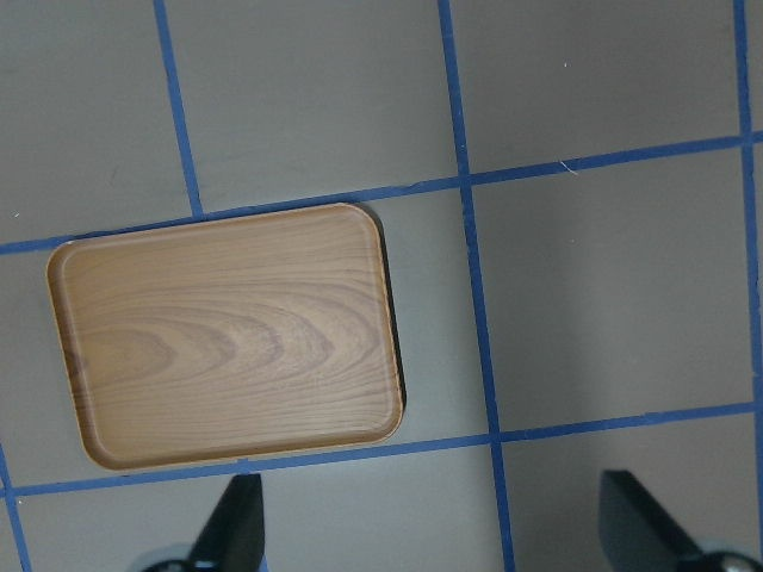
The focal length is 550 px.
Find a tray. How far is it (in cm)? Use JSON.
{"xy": [234, 336], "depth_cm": 51.8}
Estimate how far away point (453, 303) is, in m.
0.51
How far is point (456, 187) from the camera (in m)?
0.49
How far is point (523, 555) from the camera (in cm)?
53.8
